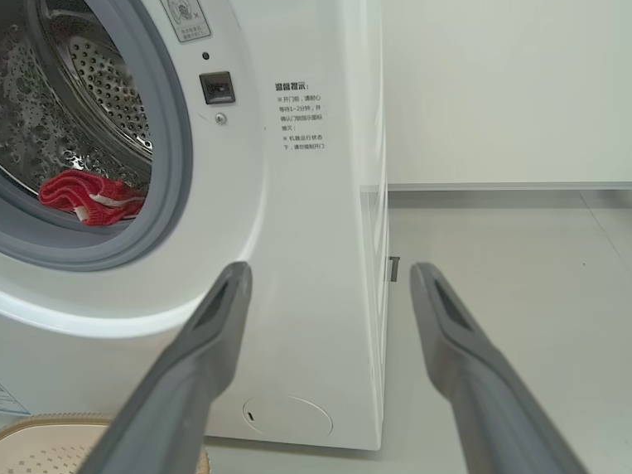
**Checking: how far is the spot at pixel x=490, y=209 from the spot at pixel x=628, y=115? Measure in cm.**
About 30.1 centimetres.

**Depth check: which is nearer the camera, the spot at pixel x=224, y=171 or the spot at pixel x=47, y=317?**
The spot at pixel x=224, y=171 is closest.

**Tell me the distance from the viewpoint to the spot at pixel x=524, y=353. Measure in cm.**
Roughly 59.6 centimetres.

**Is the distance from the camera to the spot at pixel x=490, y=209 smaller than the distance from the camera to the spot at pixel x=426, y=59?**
nope

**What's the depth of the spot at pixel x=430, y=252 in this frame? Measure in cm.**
The depth is 81.0 centimetres.

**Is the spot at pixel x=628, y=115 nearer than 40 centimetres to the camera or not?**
nope

